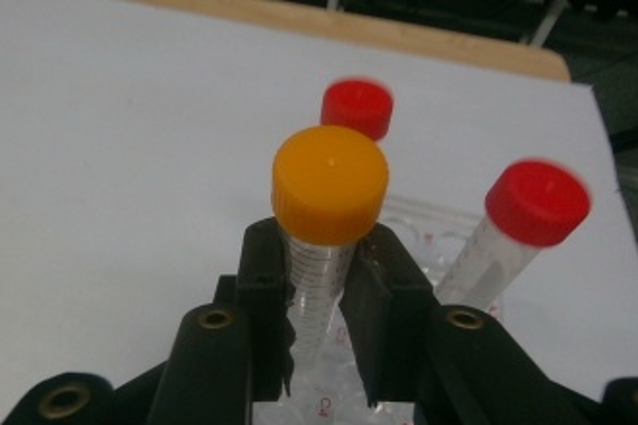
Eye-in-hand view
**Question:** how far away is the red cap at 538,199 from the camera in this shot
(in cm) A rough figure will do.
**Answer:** 10

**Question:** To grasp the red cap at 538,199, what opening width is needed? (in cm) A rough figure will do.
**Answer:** 2

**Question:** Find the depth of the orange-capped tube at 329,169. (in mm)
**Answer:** 61

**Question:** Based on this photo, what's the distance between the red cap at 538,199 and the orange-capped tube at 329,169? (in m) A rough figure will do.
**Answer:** 0.07

